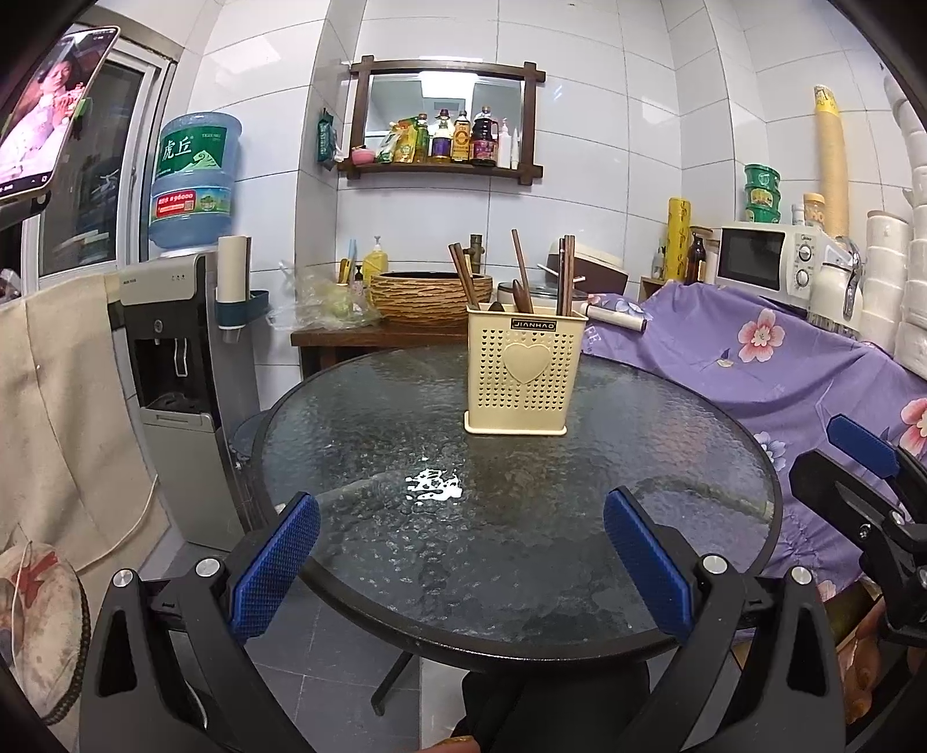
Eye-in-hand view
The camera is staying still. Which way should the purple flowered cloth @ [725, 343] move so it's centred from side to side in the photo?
left
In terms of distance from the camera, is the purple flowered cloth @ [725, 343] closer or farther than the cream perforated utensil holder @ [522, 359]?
farther
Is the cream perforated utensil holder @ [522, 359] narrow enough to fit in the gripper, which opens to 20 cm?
yes
